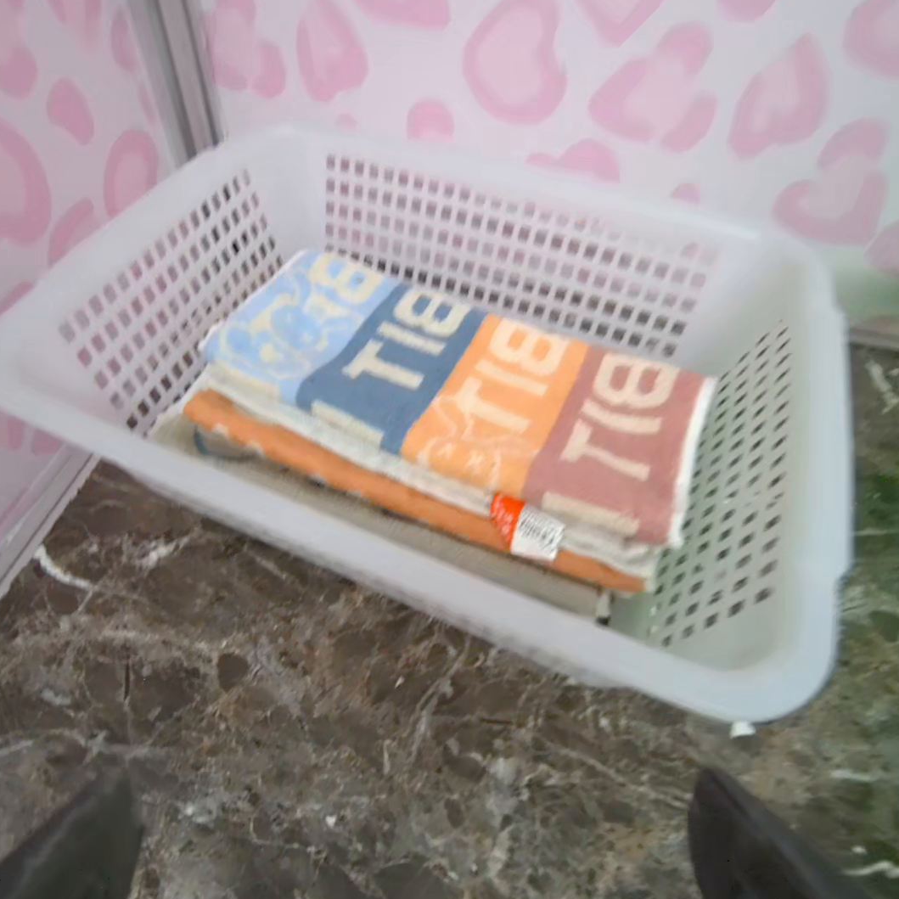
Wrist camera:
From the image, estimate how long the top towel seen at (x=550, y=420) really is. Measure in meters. Best guess, 0.251 m.
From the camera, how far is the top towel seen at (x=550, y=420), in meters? About 0.300 m.
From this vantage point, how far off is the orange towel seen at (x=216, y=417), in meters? Its depth is about 0.309 m.
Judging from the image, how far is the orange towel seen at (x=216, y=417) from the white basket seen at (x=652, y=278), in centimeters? The distance is about 26.2 cm.
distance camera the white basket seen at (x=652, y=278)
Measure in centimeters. The depth is 33.9 cm.
